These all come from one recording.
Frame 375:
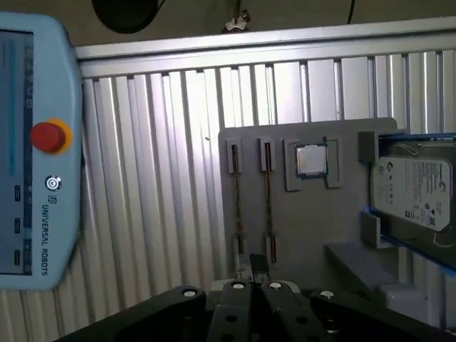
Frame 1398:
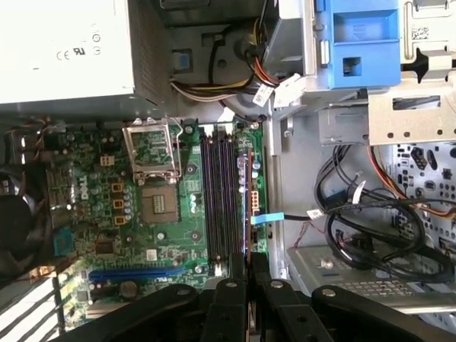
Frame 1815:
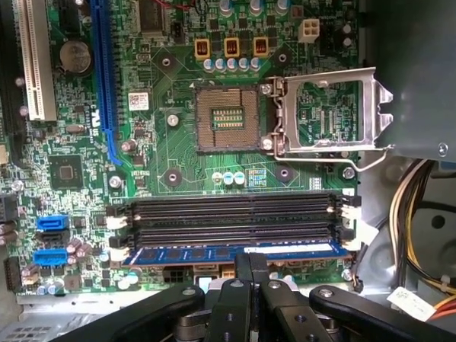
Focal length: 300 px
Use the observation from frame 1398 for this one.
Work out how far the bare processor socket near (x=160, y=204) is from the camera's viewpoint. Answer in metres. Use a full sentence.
The distance from the camera to the bare processor socket near (x=160, y=204) is 0.335 m.
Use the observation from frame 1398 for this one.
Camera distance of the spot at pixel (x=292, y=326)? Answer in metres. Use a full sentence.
The camera is separated from the spot at pixel (x=292, y=326) by 0.083 m.
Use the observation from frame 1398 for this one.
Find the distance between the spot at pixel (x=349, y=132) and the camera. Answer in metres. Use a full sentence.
The spot at pixel (x=349, y=132) sits 0.285 m from the camera.
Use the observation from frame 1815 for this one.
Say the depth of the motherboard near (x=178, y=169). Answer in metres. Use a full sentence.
Measured from the camera, the motherboard near (x=178, y=169) is 0.201 m away.
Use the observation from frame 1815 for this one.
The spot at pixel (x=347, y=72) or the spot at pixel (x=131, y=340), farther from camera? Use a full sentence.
Given the spot at pixel (x=347, y=72) and the spot at pixel (x=131, y=340), the farther one from the lens is the spot at pixel (x=347, y=72).
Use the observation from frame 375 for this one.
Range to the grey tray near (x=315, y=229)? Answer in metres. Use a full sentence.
The estimated depth of the grey tray near (x=315, y=229) from the camera is 0.354 m.
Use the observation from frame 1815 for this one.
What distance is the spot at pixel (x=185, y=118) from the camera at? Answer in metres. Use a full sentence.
Along the camera's viewing axis, the spot at pixel (x=185, y=118) is 0.197 m out.
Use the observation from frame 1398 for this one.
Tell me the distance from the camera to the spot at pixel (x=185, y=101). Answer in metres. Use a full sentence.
Measured from the camera, the spot at pixel (x=185, y=101) is 0.335 m away.
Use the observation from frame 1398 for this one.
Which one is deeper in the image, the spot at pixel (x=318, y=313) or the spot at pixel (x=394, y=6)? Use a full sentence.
Out of the spot at pixel (x=394, y=6) and the spot at pixel (x=318, y=313), the one further from the camera is the spot at pixel (x=394, y=6).
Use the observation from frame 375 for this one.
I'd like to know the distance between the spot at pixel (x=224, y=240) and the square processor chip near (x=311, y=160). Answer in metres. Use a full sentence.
The distance from the spot at pixel (x=224, y=240) to the square processor chip near (x=311, y=160) is 0.137 m.
